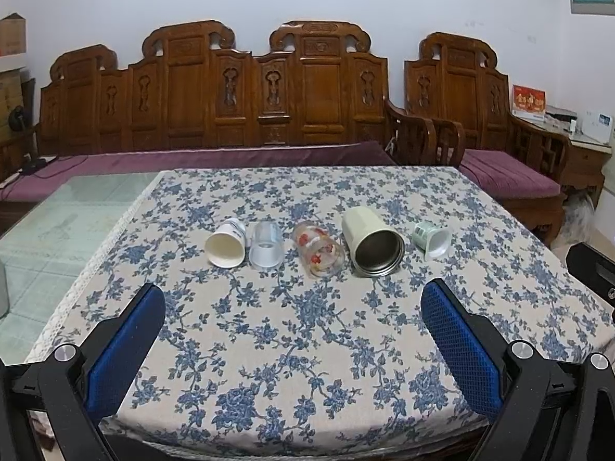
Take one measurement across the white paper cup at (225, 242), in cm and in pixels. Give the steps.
Physical size ≈ 6.9 cm
Edges: (215, 231), (243, 260)
Size in the image = √((243 − 215)² + (260 − 231)²) = 40 px
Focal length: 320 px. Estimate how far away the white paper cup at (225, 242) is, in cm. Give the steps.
Depth = focal length × physical size / size in the image = 320 × 6.9 / 40 = 55.2 cm
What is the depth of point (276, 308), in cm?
45.7
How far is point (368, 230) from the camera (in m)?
0.499
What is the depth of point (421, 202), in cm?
77.7
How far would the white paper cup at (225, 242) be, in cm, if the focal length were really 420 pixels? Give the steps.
Depth = focal length × physical size / size in the image = 420 × 6.9 / 40 = 72.5 cm
